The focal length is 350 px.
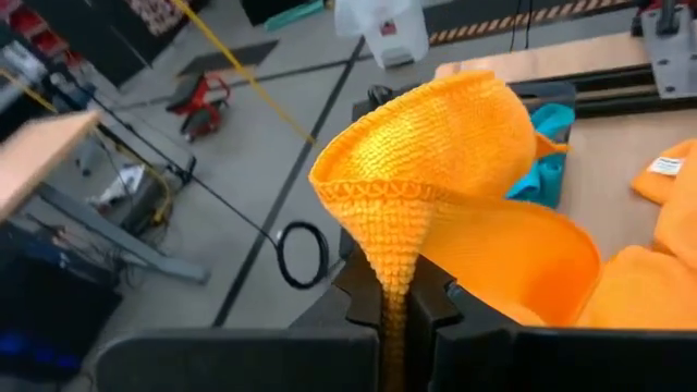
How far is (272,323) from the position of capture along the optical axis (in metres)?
1.544

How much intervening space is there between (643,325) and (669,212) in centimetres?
10.9

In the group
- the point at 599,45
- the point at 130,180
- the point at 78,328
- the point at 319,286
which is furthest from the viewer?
the point at 130,180

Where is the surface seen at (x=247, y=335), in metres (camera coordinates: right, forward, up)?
(-0.010, 0.035, -0.013)

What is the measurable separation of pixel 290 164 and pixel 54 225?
151.1cm

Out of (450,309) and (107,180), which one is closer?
(450,309)

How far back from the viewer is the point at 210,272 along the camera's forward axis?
190.7 cm

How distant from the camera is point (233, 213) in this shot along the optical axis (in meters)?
2.139

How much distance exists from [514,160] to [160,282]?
2.287 metres

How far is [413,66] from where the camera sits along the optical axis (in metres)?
2.277

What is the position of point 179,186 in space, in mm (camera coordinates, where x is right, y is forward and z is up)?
(-1276, 2604, 95)

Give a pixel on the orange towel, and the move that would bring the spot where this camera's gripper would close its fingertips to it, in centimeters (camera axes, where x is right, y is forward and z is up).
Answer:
(394, 285), offset (0.0, -2.8, -0.1)

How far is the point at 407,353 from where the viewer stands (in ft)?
0.270

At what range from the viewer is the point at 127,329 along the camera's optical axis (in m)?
1.901

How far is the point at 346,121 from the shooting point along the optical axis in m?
2.238

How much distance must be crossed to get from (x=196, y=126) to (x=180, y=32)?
109.81 inches

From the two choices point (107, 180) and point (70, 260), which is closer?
point (70, 260)

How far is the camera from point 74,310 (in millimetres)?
1871
